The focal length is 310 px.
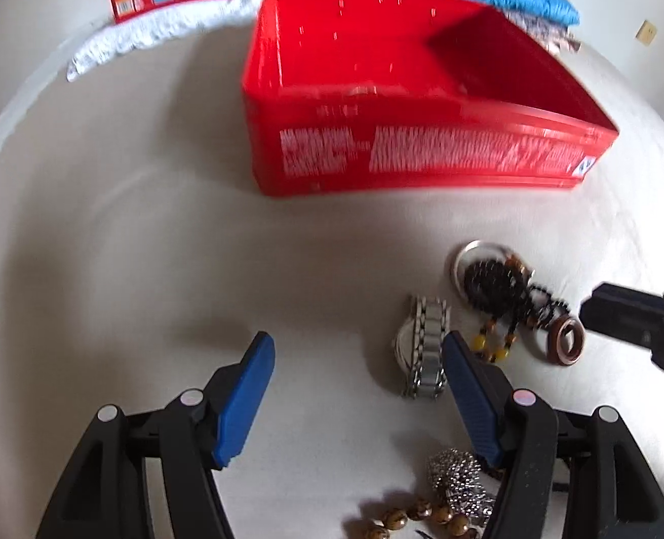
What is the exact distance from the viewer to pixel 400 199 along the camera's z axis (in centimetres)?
17.2

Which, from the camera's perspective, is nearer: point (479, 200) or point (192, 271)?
point (192, 271)

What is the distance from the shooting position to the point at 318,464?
0.11 m

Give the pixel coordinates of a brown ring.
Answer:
(565, 340)

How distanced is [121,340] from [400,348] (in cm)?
13.8

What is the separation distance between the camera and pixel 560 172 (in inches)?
6.60

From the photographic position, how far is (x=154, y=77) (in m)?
0.23

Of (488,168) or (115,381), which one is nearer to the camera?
(115,381)

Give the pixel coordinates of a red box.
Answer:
(407, 156)

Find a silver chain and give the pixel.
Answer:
[455,477]

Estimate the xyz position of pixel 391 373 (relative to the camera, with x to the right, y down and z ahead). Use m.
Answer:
(0.026, 0.047, 0.132)

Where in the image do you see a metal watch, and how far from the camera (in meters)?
(422,348), 0.126 meters

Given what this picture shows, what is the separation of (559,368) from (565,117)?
0.14 m

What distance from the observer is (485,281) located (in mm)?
143

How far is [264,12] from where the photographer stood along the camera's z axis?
0.576 feet

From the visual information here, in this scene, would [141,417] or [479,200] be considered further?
[479,200]

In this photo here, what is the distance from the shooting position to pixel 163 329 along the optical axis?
135 mm

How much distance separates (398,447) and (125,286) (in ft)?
0.52

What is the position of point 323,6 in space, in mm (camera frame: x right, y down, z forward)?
(-16, -264, 231)

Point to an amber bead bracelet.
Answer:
[407,528]

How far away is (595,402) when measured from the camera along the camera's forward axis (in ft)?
0.40

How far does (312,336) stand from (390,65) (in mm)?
250

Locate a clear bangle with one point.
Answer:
[456,267]
